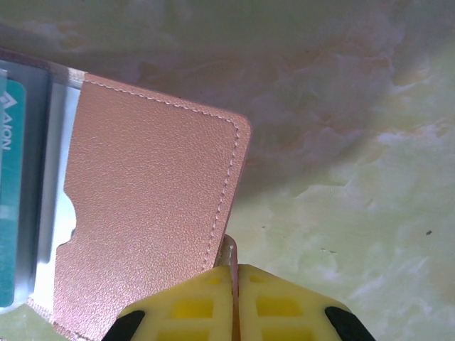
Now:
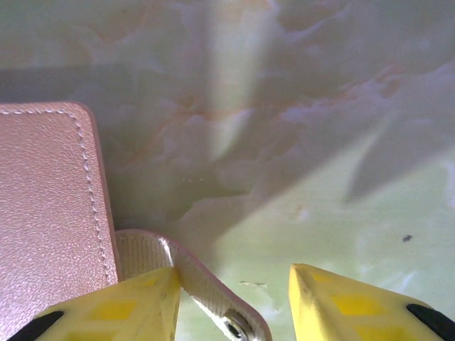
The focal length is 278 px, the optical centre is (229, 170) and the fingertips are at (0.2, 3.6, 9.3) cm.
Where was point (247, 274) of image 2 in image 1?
[327, 243]
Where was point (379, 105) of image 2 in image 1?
[433, 141]
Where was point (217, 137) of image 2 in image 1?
[337, 144]
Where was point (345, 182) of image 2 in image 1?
[402, 188]
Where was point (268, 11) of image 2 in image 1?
[387, 70]
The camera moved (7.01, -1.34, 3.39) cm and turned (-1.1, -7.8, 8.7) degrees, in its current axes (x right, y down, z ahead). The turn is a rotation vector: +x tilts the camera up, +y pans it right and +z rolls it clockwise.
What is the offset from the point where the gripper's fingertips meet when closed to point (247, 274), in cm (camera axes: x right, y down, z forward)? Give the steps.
Same point in image 1: (327, 243)
Lens distortion: small
With the camera's turn undone = (327, 243) rotated by (1.1, 7.8, -8.7) degrees = (382, 222)
Shift in x = 382 - 247 = 135 px
Pixels from centre = 382 - 229 = 153 px
Depth = (focal length × move right - pixels from centre × move ahead) / shift = (278 × 7.01 - 153 × 3.39) / 135 = (1948.78 - 518.67) / 135 = 1430.11 / 135 = 10.6 cm
Right of the camera = (x - centre x) × depth / focal length = (247 - 229) × 10.6 / 278 = 0.7 cm
Down from the camera = (y - centre y) × depth / focal length = (274 - 170) × 10.6 / 278 = 4.0 cm
From the fingertips = (right, down, depth) - fingertips = (0.7, 4.0, 10.6) - (0.2, 3.6, 9.3) = (0.5, 0.4, 1.3) cm
Between the fingers? maybe
